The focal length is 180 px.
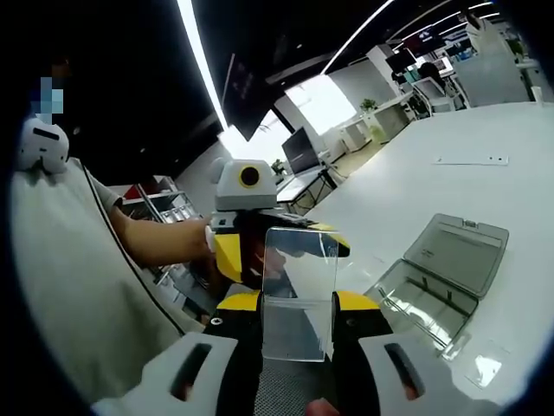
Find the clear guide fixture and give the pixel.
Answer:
(437, 282)

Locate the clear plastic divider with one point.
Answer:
[299, 299]

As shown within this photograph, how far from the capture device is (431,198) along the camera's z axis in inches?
14.11

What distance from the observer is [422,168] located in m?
0.481

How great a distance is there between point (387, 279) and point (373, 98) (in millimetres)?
5987

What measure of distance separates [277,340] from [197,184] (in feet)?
15.181

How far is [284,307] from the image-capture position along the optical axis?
10.1 centimetres

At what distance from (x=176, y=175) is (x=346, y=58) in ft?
19.601

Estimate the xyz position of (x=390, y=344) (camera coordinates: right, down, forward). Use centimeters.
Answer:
(3.9, 5.2, 5.0)

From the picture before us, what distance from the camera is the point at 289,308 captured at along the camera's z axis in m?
0.101

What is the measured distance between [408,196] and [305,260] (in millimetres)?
462

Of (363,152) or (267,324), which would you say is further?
(363,152)

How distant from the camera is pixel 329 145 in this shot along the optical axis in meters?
4.726

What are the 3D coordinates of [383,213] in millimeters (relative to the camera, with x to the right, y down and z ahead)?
(255, 6, 466)

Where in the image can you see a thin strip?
[472, 159]

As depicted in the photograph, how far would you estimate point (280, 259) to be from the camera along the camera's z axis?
11.1 cm

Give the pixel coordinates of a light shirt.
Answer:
(78, 295)

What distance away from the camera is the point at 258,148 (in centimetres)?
408.7

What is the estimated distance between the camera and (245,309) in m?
0.084

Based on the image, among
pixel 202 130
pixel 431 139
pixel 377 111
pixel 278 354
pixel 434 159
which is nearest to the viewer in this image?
pixel 278 354

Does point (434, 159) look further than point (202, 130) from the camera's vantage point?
No
